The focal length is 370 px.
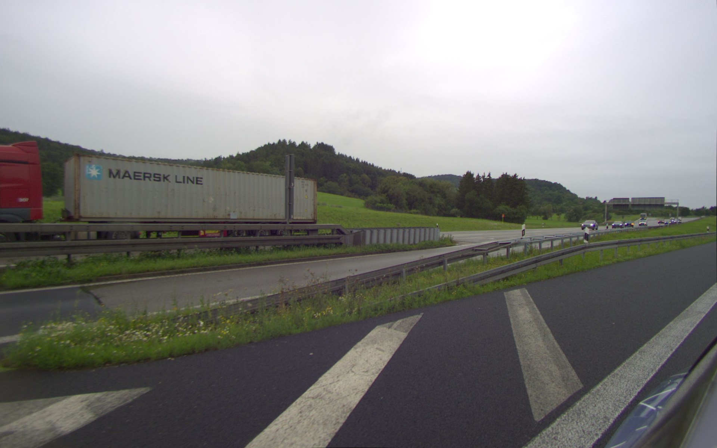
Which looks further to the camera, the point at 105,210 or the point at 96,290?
the point at 105,210

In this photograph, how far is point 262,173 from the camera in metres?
20.3

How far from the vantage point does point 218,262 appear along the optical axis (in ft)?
35.9

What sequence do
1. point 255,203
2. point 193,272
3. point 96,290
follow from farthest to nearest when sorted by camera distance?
1. point 255,203
2. point 193,272
3. point 96,290

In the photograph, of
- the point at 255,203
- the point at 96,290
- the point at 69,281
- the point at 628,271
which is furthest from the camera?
the point at 255,203

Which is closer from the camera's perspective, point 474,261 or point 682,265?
point 474,261

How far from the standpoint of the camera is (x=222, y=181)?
61.3 feet

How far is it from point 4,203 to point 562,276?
18271 mm

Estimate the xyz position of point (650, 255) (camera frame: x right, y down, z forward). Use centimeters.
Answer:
(1299, 153, 1622)

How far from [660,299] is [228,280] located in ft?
29.9

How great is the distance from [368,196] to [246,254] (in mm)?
60990

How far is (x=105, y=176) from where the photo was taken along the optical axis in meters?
15.1

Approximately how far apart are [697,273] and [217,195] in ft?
61.4

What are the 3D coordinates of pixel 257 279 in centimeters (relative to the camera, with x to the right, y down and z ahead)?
(-233, 138, 892)

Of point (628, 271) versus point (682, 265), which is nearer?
point (628, 271)

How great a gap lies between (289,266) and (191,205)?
28.3ft

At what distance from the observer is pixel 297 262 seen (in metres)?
12.4

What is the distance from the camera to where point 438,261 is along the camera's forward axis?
10.1 metres

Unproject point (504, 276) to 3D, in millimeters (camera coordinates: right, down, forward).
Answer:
(3971, 1448, 9741)

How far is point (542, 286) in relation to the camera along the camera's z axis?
857cm

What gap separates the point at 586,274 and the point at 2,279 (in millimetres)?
14325

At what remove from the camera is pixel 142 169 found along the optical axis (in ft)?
52.8

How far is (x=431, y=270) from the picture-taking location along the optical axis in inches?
377
